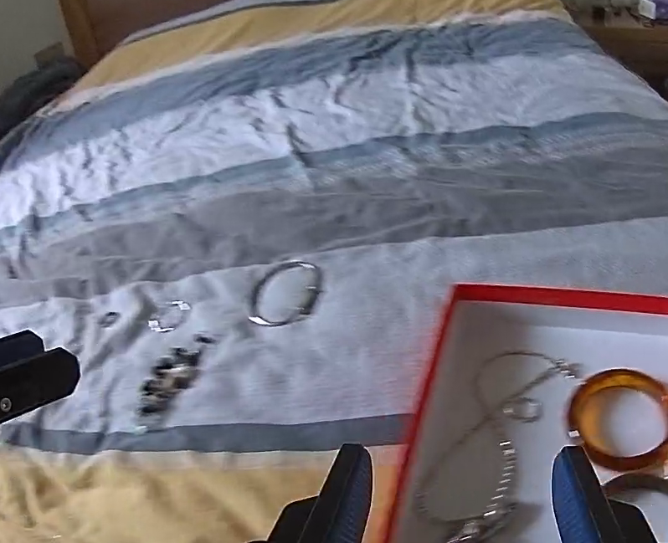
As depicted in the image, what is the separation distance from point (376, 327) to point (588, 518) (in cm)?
32.4

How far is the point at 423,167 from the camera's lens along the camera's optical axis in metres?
0.59

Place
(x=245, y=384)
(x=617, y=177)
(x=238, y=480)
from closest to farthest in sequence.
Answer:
1. (x=238, y=480)
2. (x=245, y=384)
3. (x=617, y=177)

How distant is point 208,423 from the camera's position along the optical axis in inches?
14.73

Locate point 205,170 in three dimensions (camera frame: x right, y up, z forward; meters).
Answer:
(-0.195, 0.150, 0.744)

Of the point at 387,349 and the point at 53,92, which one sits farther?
the point at 53,92

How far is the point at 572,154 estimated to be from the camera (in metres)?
0.55

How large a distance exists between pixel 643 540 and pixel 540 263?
0.36 m

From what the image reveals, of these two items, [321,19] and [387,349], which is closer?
[387,349]

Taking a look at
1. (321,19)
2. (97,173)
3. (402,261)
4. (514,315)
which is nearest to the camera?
(514,315)

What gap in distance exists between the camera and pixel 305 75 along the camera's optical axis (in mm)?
1005

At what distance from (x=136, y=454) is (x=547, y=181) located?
47.5 cm

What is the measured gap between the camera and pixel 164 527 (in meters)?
0.31

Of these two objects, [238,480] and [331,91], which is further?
[331,91]

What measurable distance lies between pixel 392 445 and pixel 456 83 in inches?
26.40

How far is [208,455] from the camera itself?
35.3 centimetres

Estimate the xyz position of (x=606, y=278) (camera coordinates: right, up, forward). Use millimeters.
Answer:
(218, -2, 376)

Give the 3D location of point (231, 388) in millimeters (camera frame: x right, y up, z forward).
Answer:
(-83, -89, 395)

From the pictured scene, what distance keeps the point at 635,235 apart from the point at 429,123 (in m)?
0.36

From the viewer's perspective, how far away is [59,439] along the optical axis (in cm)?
40.4

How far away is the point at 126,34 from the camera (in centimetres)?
178.4

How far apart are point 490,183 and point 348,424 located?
31.3cm

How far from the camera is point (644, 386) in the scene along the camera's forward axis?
0.29 meters
